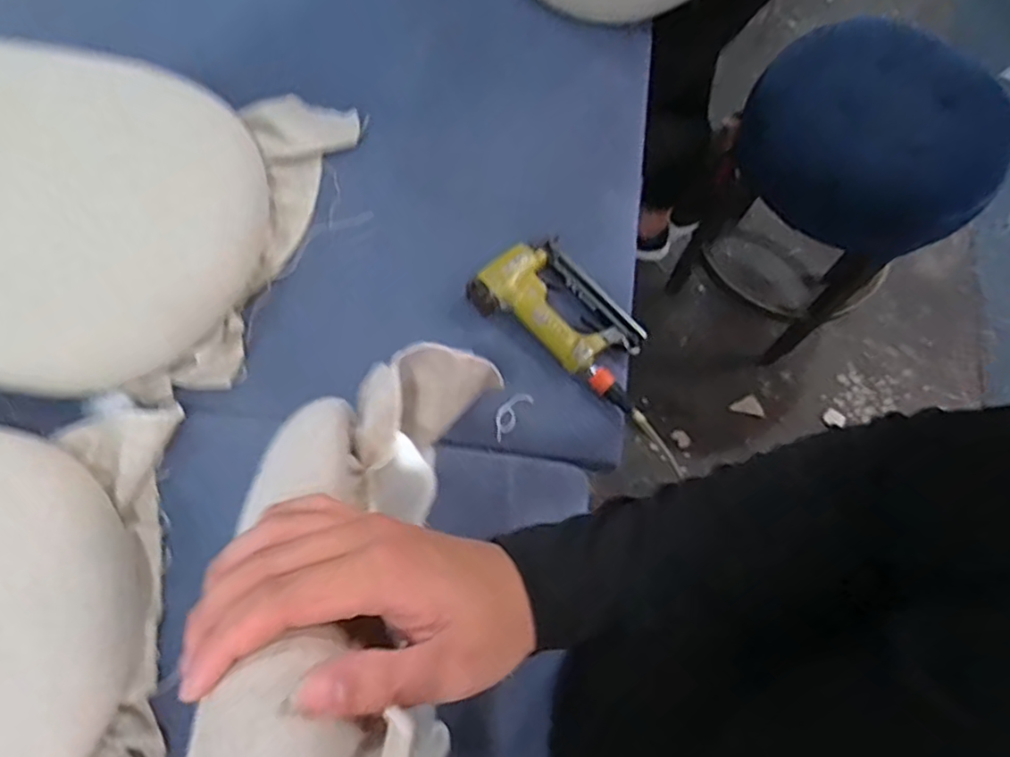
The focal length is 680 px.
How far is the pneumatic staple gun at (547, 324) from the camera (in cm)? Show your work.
Edges: (466, 287), (637, 409)
Actual size ≈ 25.6 cm
Apparent size = √((637 - 466)² + (409 - 287)²) = 210 px
Depth = focal length · actual size / apparent size = 680 · 25.6 / 210 = 82.9 cm
